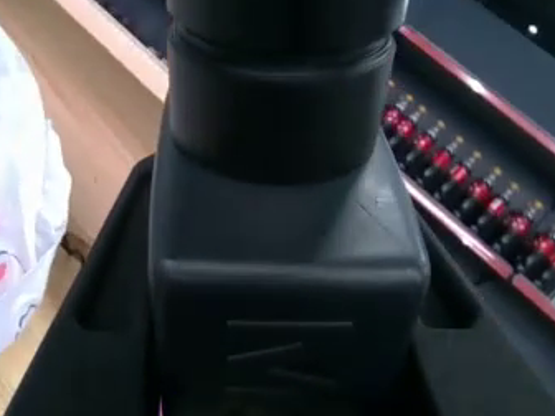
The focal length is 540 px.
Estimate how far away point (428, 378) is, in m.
0.072
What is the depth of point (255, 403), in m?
0.080
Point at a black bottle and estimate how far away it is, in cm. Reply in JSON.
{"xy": [489, 222], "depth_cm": 175.5}
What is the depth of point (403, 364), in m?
0.077
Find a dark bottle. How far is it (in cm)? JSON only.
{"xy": [481, 189], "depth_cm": 176.2}
